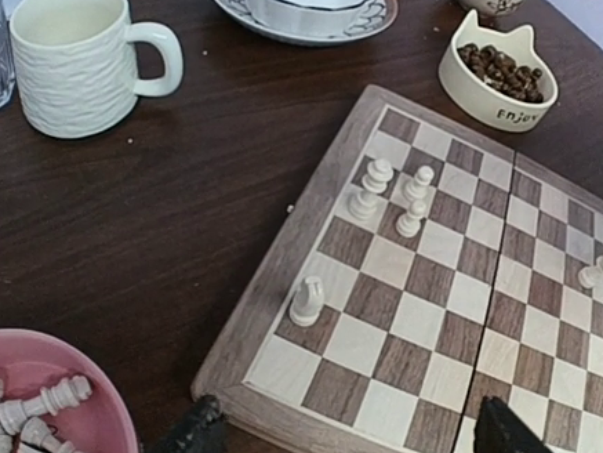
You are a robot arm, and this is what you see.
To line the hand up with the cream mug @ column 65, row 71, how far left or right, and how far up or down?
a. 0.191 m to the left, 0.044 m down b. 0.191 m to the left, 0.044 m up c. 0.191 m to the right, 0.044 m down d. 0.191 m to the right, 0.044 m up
b
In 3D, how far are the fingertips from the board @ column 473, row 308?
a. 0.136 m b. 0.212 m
b
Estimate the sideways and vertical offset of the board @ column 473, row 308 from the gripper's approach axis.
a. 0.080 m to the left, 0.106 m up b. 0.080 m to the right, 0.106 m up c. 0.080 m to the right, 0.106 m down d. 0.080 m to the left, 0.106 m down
c
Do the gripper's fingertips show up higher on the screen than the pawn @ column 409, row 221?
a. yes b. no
b
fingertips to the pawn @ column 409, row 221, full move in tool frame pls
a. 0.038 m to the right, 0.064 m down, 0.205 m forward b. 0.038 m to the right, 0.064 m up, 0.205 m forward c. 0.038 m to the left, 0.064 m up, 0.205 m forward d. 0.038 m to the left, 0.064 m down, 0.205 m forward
a
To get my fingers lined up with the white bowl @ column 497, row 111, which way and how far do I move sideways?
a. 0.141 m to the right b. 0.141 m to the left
a
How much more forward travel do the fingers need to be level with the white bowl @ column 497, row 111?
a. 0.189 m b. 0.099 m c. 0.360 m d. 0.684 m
c
